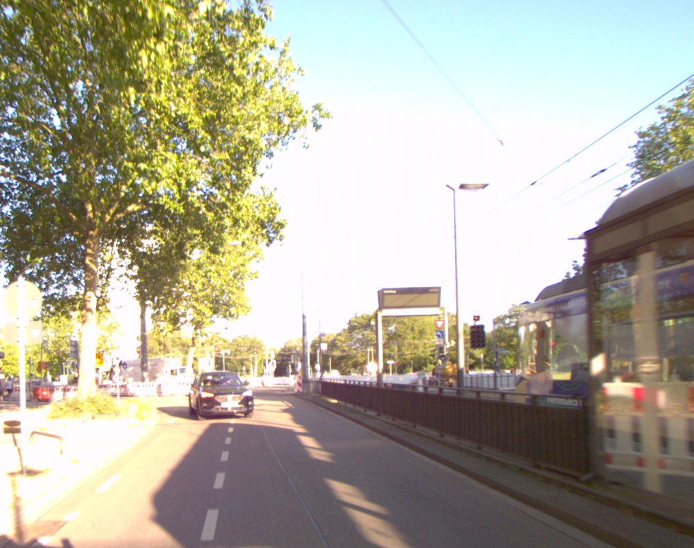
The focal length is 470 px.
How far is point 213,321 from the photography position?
3207cm

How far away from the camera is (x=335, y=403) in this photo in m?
18.5

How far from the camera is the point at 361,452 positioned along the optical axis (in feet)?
28.7

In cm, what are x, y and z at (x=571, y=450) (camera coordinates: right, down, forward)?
(230, 192, 543)

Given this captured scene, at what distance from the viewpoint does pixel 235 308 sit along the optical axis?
1289 inches

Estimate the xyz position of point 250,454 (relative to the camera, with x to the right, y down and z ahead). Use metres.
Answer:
(-1.93, 3.57, 8.82)

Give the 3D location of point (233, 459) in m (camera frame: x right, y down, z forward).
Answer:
(-2.12, 3.40, 8.09)

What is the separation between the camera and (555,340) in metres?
10.5

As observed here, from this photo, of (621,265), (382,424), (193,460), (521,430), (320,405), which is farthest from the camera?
(320,405)

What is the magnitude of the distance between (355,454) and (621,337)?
4.71m

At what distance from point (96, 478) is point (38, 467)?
1039 mm

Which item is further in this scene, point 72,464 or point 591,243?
point 72,464

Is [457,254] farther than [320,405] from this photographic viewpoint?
No

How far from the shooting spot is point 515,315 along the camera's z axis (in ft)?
40.2

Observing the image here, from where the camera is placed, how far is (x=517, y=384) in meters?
11.8

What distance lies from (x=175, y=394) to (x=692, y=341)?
1184 inches

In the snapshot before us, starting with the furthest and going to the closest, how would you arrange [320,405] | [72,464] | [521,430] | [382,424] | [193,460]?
1. [320,405]
2. [382,424]
3. [193,460]
4. [72,464]
5. [521,430]

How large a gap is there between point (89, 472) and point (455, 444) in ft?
20.2

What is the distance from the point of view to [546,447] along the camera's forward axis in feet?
19.3

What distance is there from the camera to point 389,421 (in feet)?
39.9

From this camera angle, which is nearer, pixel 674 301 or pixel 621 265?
pixel 621 265

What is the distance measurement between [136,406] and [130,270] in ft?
24.8

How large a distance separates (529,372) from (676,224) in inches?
283
